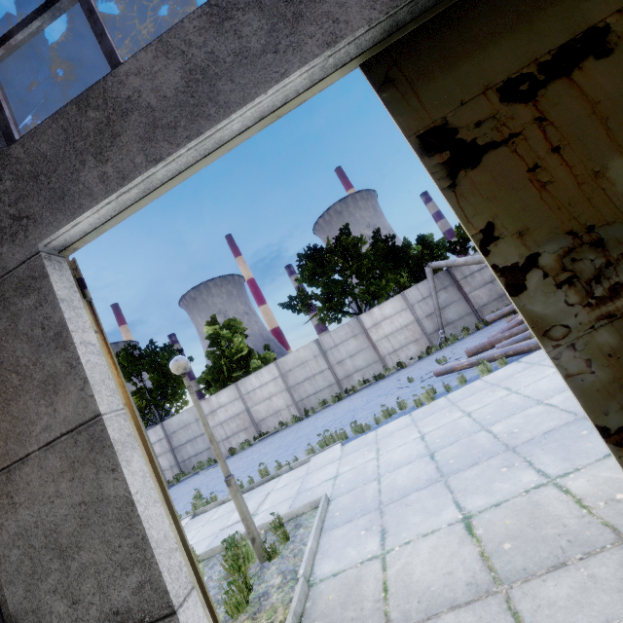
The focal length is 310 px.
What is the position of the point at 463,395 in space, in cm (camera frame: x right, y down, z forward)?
(365, 202, 746)

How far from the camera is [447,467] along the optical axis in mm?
4668

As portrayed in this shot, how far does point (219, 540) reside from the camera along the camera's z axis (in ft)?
21.3

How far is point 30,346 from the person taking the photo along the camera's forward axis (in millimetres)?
2303

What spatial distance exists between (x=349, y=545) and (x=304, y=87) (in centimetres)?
501

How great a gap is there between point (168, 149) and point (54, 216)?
1042mm

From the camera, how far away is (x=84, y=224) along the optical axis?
2.41 m

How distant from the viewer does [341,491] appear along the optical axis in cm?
579

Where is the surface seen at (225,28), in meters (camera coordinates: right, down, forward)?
(-0.62, -2.02, 2.22)

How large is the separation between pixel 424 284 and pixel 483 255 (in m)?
17.0

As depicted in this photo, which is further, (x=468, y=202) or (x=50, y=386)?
(x=50, y=386)

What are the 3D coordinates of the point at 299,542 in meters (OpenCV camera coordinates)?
(-0.19, 3.53, 4.76)

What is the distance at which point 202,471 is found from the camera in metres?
17.5

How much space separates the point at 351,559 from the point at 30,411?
146 inches

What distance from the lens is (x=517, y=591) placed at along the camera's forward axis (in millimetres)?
2395

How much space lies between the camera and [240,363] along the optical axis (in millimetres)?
20781

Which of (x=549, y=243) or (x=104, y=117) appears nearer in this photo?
(x=549, y=243)

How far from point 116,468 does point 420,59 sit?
348cm

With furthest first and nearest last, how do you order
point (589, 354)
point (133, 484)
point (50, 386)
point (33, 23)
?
point (33, 23) > point (50, 386) > point (133, 484) > point (589, 354)

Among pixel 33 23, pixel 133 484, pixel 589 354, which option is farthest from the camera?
pixel 33 23

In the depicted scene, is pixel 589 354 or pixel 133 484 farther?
pixel 133 484

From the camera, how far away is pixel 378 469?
5.87 m

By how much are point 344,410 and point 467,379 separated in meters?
6.44
